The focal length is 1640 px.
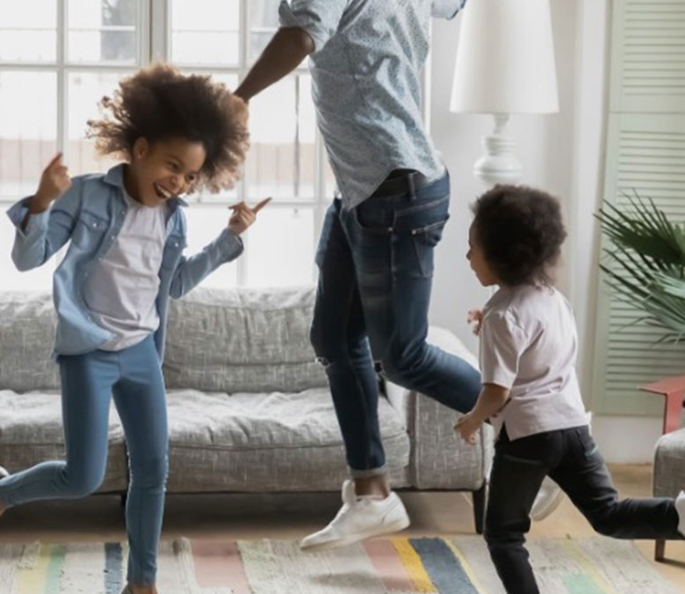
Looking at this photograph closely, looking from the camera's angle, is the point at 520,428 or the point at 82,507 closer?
the point at 520,428

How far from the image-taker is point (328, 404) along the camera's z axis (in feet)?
15.1

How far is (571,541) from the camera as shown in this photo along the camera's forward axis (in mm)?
4361

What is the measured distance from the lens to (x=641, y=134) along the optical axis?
5.20m

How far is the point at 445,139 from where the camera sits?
203 inches

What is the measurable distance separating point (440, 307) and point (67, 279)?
2198mm

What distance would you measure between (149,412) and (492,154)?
1966mm

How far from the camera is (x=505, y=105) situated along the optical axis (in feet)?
15.6

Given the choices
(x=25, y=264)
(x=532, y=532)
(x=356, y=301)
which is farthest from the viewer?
(x=532, y=532)

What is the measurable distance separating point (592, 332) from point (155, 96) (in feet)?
8.10

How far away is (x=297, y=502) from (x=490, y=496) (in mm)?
1479

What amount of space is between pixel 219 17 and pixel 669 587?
7.49 ft

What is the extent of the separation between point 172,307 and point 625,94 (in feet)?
5.18

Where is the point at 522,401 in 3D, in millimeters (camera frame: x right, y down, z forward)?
(362, 209, 3301)

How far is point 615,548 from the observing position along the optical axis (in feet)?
14.2

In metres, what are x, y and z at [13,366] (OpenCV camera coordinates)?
(-0.95, 0.20, 4.69)

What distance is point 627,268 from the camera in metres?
5.04

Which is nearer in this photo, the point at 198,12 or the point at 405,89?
the point at 405,89

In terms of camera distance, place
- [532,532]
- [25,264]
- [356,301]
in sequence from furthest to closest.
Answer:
1. [532,532]
2. [356,301]
3. [25,264]

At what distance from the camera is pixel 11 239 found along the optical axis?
5.13 m

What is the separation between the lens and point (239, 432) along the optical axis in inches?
169

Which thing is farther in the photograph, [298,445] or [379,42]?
[298,445]

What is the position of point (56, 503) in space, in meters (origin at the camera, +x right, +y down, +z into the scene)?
(-0.82, 0.59, 4.68)
